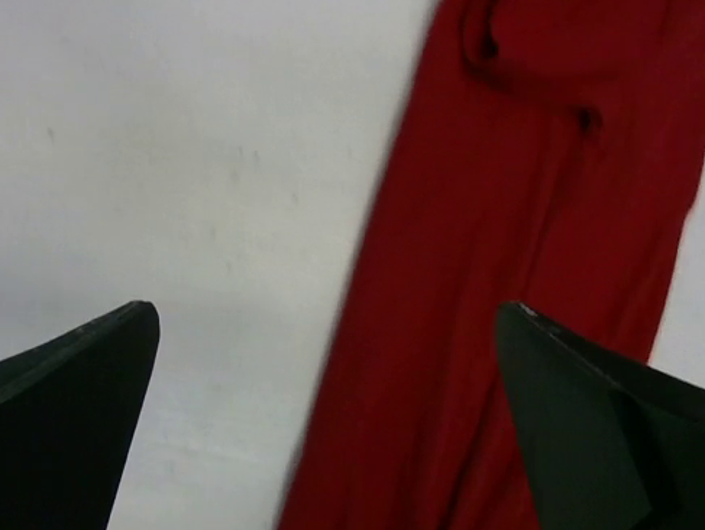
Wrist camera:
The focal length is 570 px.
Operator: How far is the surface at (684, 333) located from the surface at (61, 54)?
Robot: 434 mm
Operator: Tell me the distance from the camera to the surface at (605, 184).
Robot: 367 mm
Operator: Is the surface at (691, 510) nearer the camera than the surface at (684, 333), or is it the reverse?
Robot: The surface at (691, 510)
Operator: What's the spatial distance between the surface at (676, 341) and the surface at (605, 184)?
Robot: 136 mm
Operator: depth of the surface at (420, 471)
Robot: 318 mm
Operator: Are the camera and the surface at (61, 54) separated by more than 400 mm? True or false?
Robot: False
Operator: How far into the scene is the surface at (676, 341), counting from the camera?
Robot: 411 mm
